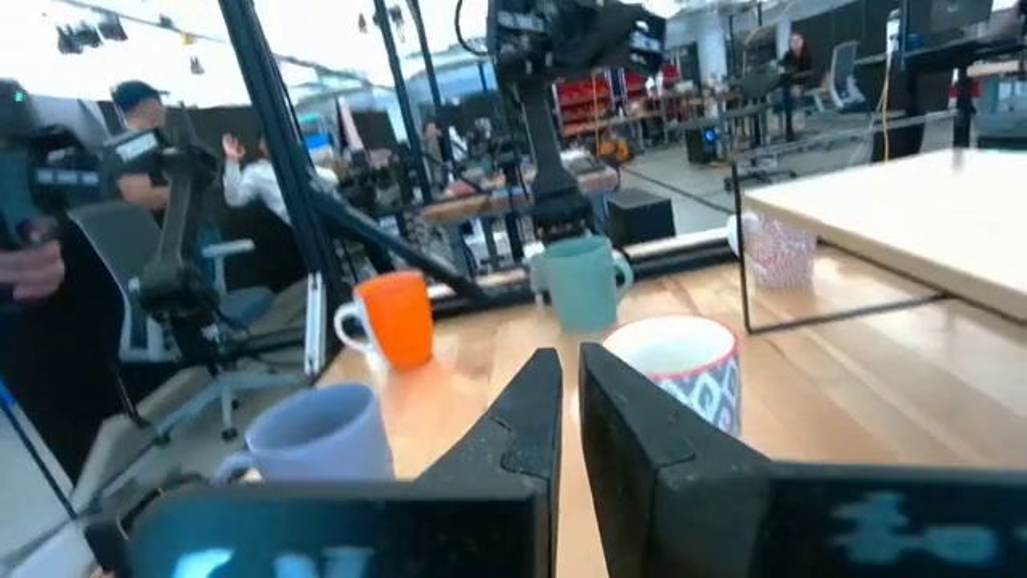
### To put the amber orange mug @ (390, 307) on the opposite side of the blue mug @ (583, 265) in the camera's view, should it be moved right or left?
Right.

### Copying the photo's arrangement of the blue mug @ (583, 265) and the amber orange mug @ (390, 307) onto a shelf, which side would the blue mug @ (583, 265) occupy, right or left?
Right.

